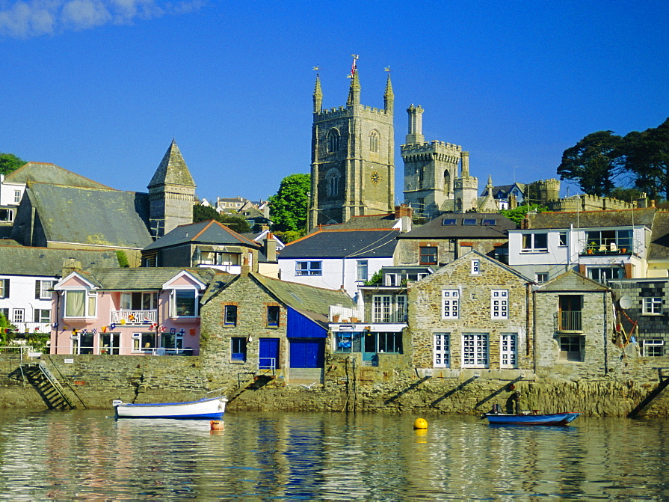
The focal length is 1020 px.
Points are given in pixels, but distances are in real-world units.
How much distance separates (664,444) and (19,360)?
1394 inches

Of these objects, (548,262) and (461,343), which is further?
(548,262)

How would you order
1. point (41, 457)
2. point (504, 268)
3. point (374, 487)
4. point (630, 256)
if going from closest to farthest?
1. point (374, 487)
2. point (41, 457)
3. point (504, 268)
4. point (630, 256)

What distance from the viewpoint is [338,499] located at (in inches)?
1184

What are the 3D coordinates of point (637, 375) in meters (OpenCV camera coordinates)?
(15.21, 6.24, 51.37)

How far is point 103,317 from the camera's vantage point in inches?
2512

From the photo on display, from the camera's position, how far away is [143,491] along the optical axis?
102 feet

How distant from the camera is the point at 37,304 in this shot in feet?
244

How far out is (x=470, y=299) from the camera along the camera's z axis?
54.5 m

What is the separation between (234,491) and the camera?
30.8 meters

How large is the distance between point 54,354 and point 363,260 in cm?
2484

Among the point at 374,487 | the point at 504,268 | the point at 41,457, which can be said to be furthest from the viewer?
the point at 504,268

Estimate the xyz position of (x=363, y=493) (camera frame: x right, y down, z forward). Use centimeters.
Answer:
(89, 739, 3109)

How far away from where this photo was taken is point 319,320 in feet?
187

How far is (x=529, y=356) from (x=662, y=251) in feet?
59.7

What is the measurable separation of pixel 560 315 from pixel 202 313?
19.5 metres

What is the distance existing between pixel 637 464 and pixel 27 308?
50184 mm

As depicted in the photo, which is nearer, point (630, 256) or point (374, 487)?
point (374, 487)

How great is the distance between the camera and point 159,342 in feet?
203

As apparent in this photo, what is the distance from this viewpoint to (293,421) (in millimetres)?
50446

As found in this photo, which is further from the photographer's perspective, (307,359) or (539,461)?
(307,359)

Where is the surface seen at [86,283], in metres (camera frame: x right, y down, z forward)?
(-15.61, 2.07, 63.86)

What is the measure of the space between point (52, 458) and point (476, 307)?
2504cm
